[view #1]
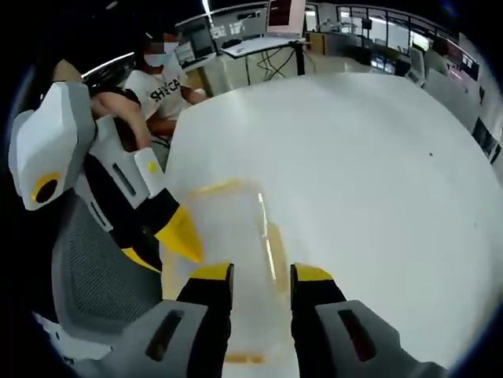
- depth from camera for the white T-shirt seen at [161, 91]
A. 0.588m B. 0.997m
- A
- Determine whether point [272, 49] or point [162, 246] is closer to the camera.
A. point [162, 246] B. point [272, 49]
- A
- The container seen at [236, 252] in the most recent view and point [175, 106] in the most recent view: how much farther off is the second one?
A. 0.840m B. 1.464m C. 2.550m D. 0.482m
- D
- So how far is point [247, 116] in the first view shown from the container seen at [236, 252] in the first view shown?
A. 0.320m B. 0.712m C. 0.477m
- A
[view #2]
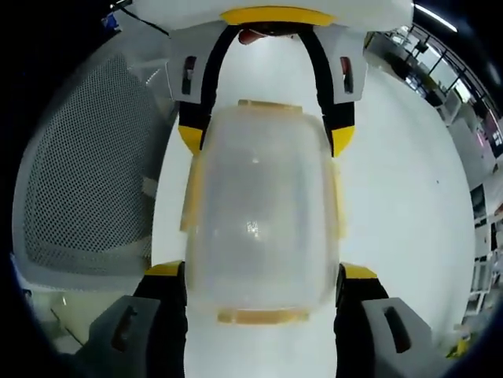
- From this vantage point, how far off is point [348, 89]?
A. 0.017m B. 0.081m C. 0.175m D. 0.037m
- B
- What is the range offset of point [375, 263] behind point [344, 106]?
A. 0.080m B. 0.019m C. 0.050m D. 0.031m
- A
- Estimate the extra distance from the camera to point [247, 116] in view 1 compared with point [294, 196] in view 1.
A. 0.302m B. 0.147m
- B
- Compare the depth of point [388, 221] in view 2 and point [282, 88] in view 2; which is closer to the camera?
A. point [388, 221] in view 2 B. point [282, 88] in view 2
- A
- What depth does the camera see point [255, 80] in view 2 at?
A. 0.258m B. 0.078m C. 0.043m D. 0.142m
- A
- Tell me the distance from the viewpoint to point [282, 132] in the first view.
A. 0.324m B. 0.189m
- A
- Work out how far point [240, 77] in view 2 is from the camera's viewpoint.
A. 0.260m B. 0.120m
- A
